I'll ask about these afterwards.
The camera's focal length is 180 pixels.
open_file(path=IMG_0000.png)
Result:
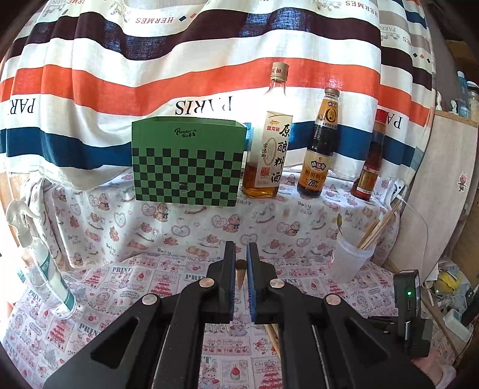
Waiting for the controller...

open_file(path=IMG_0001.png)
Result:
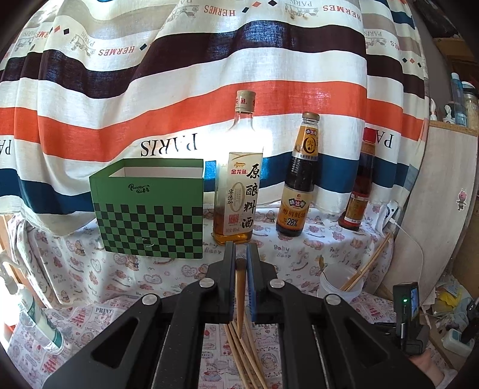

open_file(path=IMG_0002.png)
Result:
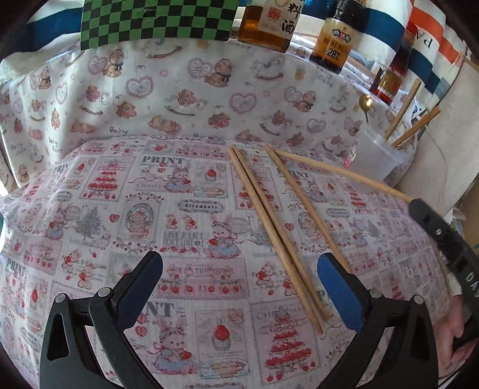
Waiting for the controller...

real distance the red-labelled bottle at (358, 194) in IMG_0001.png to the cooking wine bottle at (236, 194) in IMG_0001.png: 0.300 metres.
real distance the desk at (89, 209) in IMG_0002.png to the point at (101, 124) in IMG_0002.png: 0.136 metres.
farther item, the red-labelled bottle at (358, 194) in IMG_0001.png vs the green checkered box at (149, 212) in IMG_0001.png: The red-labelled bottle.
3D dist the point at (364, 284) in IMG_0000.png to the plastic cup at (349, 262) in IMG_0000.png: 0.104 metres.
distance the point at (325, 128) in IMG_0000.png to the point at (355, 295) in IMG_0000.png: 0.368 metres.
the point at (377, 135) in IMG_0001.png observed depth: 0.332 metres.
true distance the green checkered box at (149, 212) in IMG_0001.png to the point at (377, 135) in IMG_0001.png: 0.501 metres.
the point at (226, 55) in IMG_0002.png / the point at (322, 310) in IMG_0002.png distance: 0.284 metres.
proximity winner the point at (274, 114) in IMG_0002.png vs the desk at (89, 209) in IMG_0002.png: The desk at (89, 209) in IMG_0002.png.
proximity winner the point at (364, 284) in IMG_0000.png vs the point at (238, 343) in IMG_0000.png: The point at (238, 343) in IMG_0000.png.
